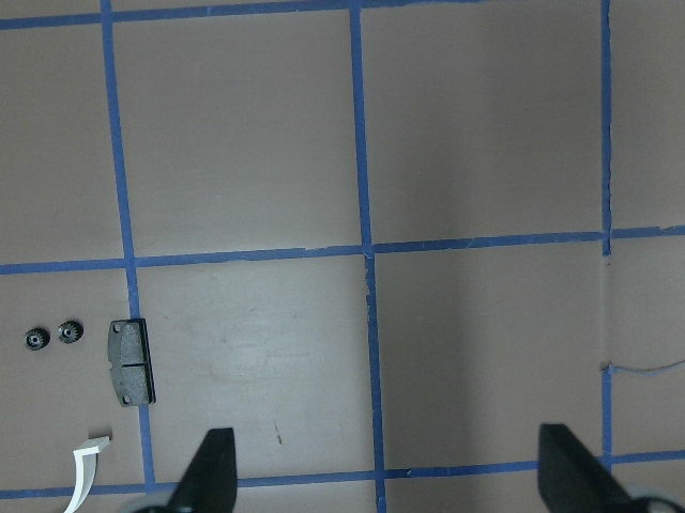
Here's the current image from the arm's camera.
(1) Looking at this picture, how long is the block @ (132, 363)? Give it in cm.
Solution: 9.0 centimetres
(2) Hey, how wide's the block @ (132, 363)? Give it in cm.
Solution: 4.1 centimetres
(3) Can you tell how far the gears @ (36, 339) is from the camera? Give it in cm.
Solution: 49.9 centimetres
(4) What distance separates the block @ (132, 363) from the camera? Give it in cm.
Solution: 49.8 centimetres
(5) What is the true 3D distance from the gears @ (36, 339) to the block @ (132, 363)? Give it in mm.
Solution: 100 millimetres
